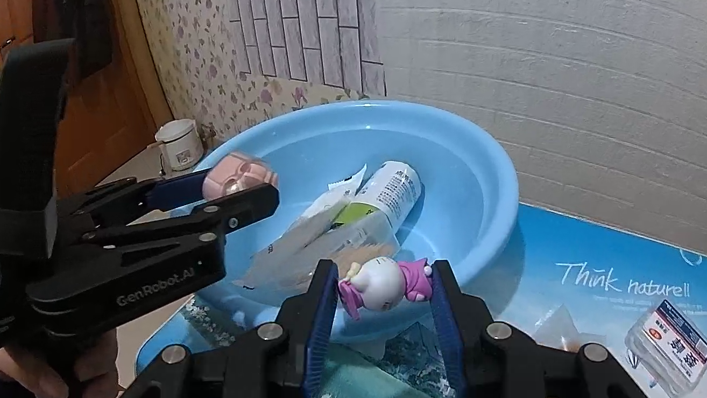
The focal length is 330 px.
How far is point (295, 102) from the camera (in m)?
1.088
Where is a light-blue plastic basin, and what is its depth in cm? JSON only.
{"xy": [462, 220], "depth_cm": 26.3}
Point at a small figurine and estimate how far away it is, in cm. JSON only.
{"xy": [376, 285], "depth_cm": 10.8}
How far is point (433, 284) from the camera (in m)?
0.111
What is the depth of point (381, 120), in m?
0.333
